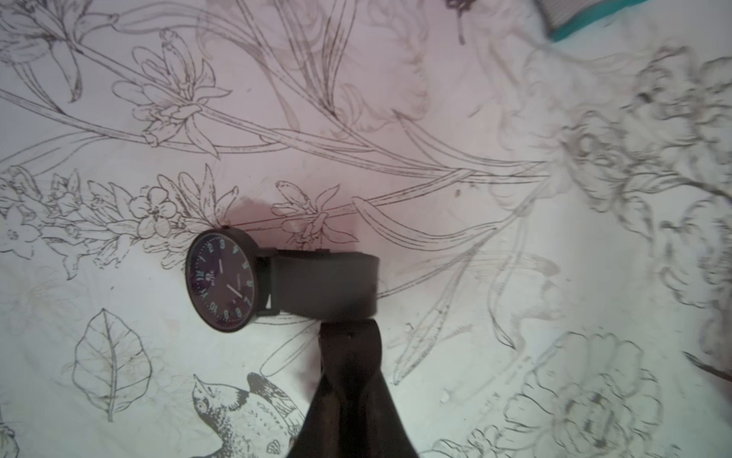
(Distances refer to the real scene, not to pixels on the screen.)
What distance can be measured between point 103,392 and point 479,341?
18.8cm

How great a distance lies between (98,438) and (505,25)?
274mm

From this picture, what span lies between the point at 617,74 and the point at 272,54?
0.605 ft

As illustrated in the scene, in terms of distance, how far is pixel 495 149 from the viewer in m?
0.135

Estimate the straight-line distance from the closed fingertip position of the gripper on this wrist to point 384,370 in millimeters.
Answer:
50

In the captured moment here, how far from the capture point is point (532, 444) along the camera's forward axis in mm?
153

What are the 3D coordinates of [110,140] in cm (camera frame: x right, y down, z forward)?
(-10.6, -3.4, 11.2)

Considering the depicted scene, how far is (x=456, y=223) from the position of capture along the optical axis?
0.445 ft

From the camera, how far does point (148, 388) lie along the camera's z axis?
0.399 ft

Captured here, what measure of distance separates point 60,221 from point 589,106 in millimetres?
266

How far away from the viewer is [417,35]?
125 mm

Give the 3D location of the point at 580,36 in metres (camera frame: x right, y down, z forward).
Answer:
(0.121, -0.094, 0.137)

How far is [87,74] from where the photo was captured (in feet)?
0.356

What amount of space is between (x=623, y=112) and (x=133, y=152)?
0.827 ft

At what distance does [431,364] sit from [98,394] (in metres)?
0.163

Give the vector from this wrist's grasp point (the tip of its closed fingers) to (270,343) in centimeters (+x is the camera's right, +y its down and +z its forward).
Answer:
(-4.1, 0.4, 3.2)

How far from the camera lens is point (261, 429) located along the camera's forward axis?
0.425 feet

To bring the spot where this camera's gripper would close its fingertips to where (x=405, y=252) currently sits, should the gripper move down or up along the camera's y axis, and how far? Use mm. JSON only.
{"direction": "up", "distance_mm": 37}

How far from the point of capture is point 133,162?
0.372 ft

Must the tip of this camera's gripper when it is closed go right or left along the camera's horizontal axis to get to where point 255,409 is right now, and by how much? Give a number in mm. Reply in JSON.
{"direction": "left", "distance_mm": 49}

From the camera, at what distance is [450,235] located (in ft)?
0.446

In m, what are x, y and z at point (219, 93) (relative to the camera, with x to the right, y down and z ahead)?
(-0.061, -0.055, 0.116)

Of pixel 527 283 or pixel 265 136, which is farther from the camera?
pixel 527 283

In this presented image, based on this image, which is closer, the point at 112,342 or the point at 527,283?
the point at 112,342
